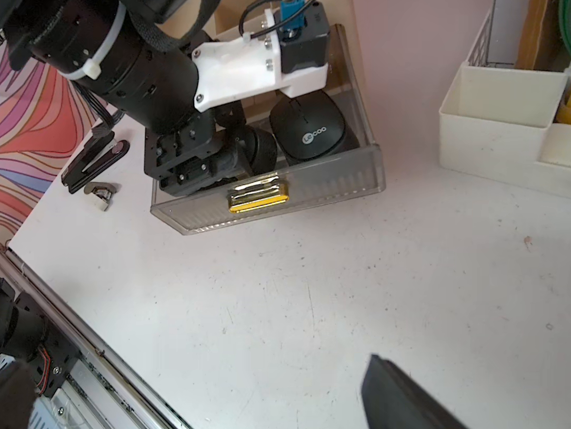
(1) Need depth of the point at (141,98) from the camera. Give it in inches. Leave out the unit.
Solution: 8.5
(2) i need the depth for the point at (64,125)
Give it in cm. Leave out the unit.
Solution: 73.0
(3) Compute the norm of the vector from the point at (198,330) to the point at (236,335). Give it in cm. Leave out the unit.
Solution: 5.3
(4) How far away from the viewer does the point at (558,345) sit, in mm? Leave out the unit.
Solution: 381
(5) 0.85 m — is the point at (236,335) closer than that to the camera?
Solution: Yes.
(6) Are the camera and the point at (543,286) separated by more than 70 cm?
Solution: No.
